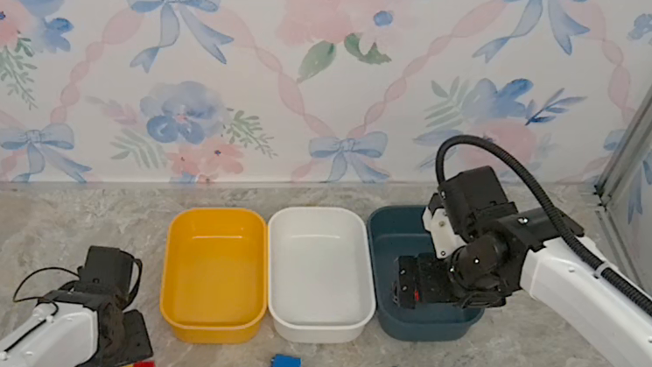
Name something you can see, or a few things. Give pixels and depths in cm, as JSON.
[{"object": "white plastic bin", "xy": [320, 288], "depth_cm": 107.7}]
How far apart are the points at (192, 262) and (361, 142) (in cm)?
38.2
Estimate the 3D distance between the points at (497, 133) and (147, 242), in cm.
66.0
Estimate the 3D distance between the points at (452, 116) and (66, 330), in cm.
80.8
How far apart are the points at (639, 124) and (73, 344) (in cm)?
102.7
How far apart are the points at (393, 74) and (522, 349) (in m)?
0.492
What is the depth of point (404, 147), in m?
1.208
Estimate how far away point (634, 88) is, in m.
1.102
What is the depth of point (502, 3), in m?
0.993
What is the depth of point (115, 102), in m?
1.128
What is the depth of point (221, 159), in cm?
122.4
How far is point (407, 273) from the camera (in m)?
0.824
